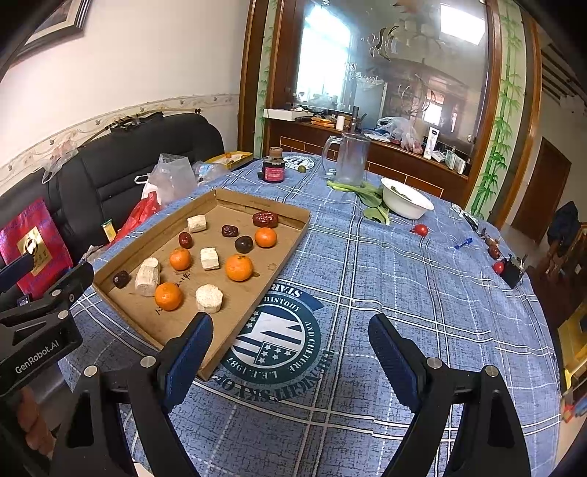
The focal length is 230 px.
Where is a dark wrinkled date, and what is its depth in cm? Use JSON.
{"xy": [261, 219], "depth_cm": 38.1}
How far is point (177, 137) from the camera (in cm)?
104.6
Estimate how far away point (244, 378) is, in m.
0.193
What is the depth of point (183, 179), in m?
0.797
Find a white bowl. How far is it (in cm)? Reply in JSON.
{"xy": [412, 209], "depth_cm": 46.0}
